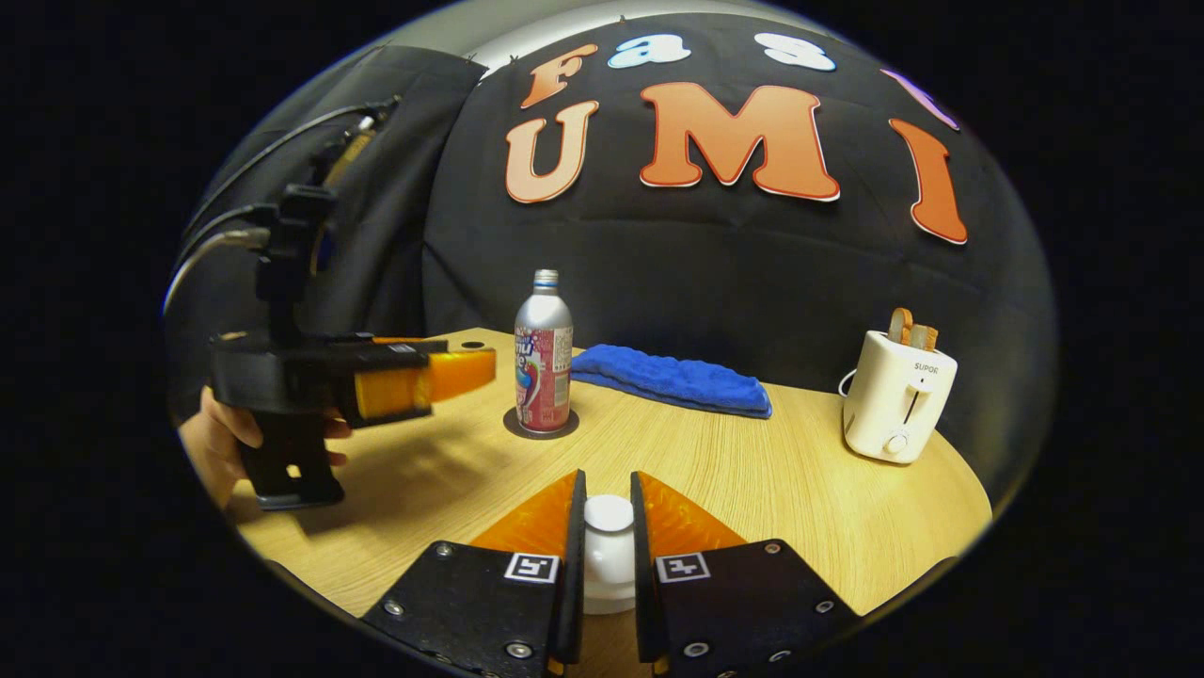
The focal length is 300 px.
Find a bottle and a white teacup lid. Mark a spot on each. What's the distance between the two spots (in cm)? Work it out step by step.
Bottle: at (545, 353), depth ≈ 29.5 cm
White teacup lid: at (609, 527), depth ≈ 10.3 cm
Difference across the image ≈ 9.8 cm
Depth difference = 29.5 − 10.3 = 19.2 cm
Distance = √(difference across the image² + depth difference²) = √(9.8² + 19.2²) = 21.6 cm
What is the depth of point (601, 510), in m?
0.115
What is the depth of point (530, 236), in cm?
67.6
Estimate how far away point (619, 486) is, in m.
0.245
